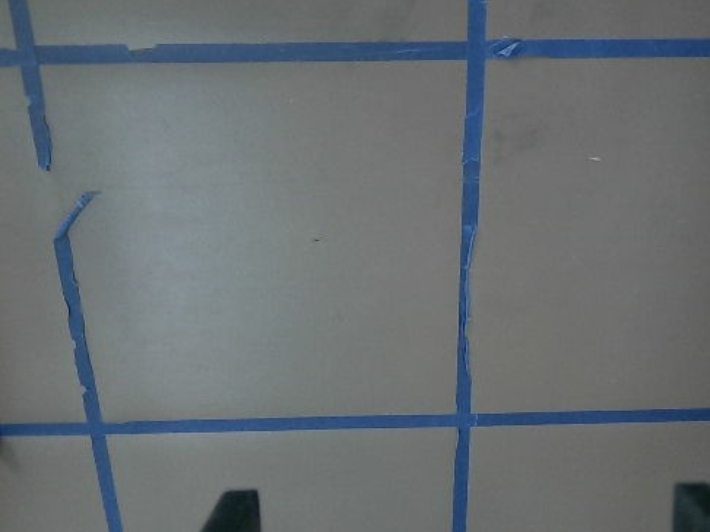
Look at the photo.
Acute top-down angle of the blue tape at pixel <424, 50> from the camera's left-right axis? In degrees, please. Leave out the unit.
2

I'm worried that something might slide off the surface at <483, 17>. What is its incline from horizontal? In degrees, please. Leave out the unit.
0

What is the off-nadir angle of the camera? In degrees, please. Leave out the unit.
21

